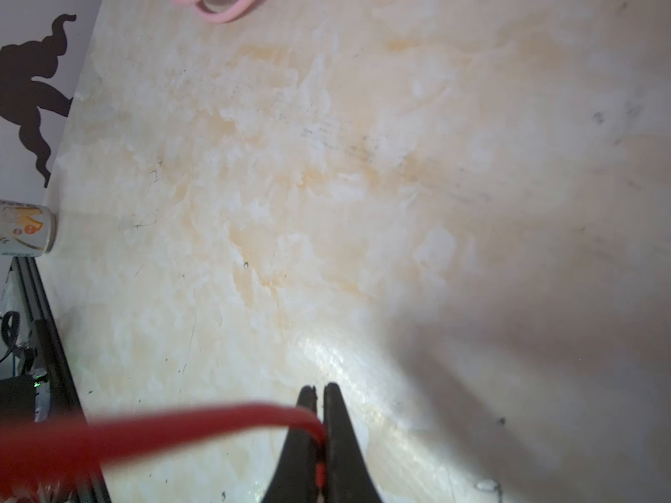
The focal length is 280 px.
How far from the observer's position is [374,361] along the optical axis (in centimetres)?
12.7

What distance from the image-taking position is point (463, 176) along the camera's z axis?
0.375ft

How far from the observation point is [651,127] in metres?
0.089

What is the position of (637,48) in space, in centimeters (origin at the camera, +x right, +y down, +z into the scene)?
(9.5, -6.0, 9.2)

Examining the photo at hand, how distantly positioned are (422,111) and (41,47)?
0.569 metres

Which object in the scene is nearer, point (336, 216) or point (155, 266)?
point (336, 216)

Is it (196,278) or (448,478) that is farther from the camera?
(196,278)

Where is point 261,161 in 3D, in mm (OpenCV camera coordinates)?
(-47, -53, 172)

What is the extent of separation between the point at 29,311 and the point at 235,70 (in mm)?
449

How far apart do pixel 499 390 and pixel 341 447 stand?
0.217ft

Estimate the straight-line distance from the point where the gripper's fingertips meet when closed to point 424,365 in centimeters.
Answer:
4.7

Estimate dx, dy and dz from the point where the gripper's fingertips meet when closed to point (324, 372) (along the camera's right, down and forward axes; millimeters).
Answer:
(1, 8, 43)

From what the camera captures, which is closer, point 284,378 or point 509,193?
point 509,193

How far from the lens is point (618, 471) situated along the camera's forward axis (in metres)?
0.089

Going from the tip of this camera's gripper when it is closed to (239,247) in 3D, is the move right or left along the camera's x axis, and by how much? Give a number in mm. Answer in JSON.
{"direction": "left", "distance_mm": 54}

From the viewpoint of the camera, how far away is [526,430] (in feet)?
0.328

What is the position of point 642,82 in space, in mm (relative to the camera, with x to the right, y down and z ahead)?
(95, -49, 91)

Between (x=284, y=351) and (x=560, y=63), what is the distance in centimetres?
16.2

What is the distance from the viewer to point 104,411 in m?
0.246

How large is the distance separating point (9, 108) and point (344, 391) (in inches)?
23.52

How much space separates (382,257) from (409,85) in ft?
0.245

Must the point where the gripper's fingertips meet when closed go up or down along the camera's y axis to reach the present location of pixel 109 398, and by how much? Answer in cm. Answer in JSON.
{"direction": "down", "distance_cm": 7.6}

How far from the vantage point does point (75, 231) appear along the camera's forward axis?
320 mm

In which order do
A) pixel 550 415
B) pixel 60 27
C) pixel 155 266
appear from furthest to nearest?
pixel 60 27
pixel 155 266
pixel 550 415

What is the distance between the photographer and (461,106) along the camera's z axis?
0.381ft

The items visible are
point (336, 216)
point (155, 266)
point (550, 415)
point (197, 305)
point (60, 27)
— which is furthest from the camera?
point (60, 27)

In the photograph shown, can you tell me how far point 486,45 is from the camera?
0.371 ft
